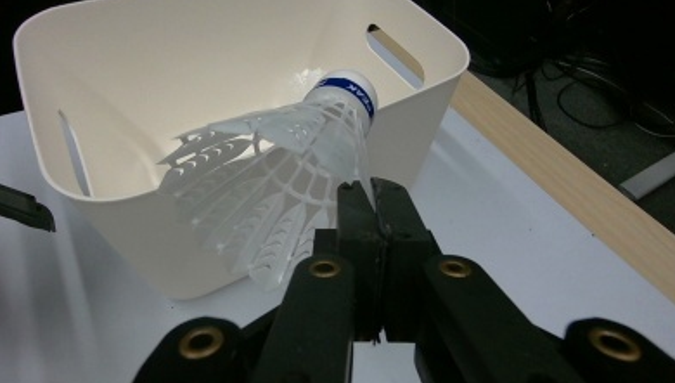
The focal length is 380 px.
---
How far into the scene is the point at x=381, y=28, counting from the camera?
about 0.322 m
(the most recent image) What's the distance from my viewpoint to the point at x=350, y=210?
about 0.092 m
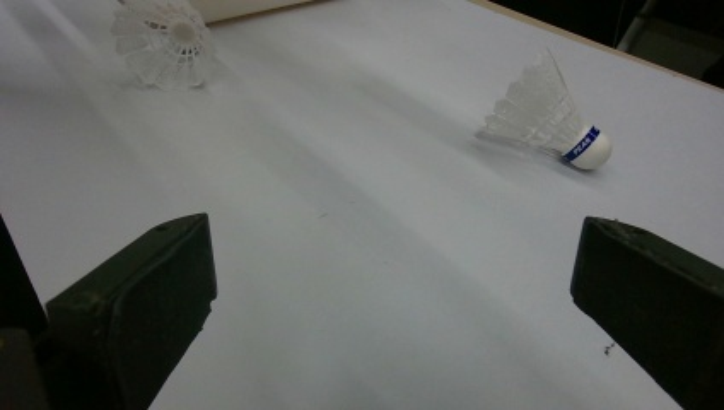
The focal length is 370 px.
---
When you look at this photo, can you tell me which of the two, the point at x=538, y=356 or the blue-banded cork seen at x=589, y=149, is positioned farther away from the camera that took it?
the blue-banded cork seen at x=589, y=149
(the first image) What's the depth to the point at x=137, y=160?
about 0.340 m
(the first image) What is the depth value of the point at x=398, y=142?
about 0.256 m
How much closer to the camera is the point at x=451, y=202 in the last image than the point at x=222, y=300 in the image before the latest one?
0.072 m
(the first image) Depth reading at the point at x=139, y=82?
about 0.308 m
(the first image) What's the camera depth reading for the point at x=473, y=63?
about 1.575 m
